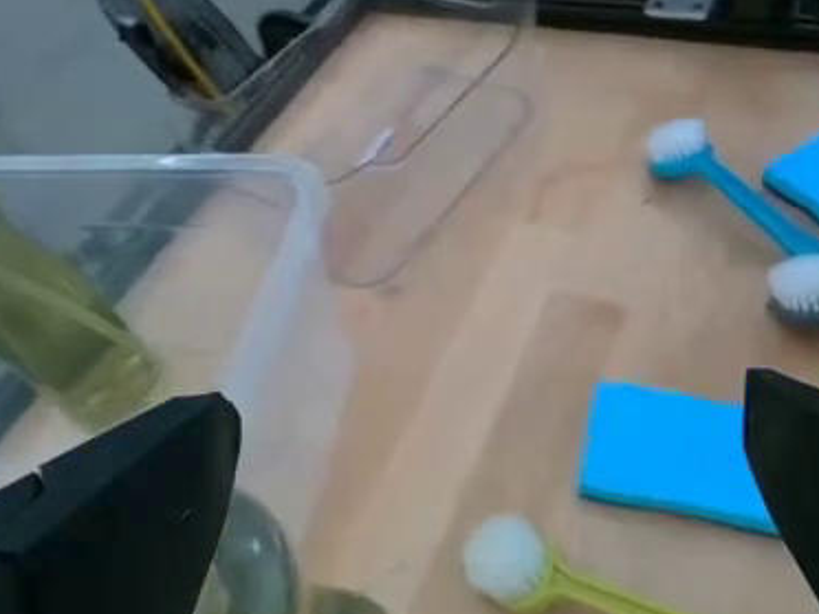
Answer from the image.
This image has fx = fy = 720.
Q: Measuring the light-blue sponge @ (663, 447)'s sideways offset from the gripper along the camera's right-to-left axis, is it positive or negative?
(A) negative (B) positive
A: (A)
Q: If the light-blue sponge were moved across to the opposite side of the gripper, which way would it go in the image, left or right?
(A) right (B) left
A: (B)
